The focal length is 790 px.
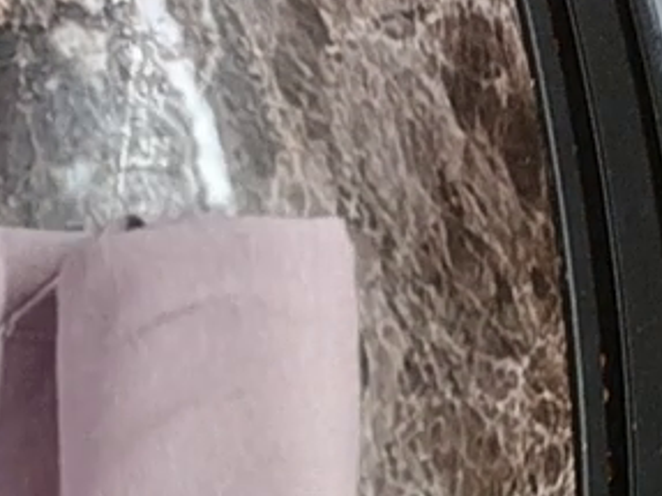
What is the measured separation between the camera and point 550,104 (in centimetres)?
16.8

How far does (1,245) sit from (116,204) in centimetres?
2.0

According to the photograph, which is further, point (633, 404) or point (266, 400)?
point (633, 404)

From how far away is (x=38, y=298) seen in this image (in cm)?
9.3

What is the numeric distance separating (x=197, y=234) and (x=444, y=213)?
0.071 m

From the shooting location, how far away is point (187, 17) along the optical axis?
0.122 meters

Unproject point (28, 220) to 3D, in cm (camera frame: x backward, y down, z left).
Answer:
(-10.1, -0.4, 4.1)

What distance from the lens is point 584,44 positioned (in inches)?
7.10

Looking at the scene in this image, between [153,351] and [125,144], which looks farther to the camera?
[125,144]

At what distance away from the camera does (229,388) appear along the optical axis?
0.262 feet

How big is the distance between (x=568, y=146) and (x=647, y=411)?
62 mm

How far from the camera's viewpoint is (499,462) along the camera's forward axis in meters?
0.141

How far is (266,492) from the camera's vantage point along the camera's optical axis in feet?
0.259

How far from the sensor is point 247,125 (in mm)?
124

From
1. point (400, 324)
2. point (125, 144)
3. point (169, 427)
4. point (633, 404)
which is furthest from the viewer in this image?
point (633, 404)

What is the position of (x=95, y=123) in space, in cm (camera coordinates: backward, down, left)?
(-11.0, -1.8, 3.4)

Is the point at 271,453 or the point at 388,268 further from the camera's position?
the point at 388,268

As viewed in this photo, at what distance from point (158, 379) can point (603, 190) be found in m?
0.127

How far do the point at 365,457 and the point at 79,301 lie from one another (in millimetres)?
61

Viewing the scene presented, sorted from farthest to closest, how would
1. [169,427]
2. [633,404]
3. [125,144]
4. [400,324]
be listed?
[633,404]
[400,324]
[125,144]
[169,427]

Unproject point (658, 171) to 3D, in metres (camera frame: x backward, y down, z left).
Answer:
(-0.189, -0.019, -0.083)

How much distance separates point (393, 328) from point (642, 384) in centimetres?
7.4

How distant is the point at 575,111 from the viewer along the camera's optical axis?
17.3 cm
